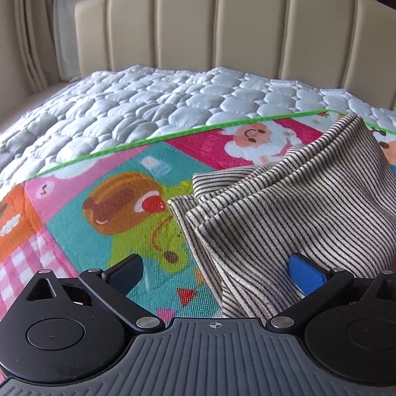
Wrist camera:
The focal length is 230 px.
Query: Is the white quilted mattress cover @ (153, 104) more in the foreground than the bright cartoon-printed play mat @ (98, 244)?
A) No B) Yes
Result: A
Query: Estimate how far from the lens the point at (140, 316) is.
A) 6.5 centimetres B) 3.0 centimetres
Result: A
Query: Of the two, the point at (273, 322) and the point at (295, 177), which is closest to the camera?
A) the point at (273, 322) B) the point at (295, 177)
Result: A
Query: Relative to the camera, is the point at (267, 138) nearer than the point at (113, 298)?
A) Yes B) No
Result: B
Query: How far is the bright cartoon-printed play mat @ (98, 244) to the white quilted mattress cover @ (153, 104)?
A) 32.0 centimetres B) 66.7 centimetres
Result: A
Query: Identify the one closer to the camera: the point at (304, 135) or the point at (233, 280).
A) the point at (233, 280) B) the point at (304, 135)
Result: A
